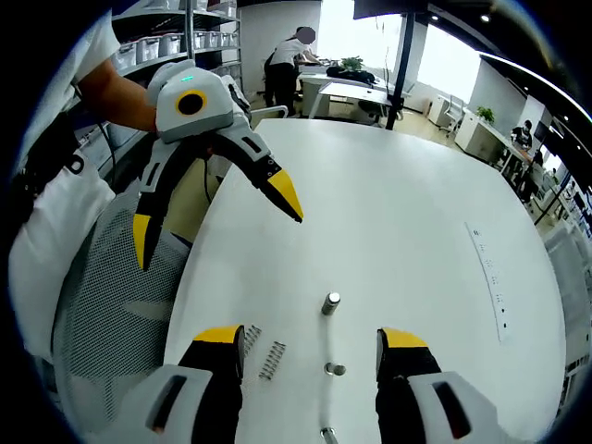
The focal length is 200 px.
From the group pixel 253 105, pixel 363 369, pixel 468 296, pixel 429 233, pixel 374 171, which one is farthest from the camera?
pixel 253 105

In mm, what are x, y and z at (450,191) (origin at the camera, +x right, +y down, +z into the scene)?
(406, -129, 427)

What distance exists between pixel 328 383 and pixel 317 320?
8.6 cm

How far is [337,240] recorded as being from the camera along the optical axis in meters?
0.314

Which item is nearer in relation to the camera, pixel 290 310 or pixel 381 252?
pixel 290 310

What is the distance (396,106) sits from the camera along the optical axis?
655mm

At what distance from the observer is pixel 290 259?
290 millimetres

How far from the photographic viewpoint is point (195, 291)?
24.9 cm

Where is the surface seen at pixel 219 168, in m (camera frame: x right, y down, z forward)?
(-0.431, -0.347, 0.887)

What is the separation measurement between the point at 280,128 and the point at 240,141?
0.468m

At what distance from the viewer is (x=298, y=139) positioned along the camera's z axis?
513 mm

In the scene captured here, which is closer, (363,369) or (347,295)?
(363,369)

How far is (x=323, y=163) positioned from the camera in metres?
0.441

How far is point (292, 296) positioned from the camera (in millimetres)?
257

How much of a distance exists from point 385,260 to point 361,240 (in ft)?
0.172

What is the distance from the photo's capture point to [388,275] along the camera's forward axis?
28.0 centimetres

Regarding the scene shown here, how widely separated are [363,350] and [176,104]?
0.332m
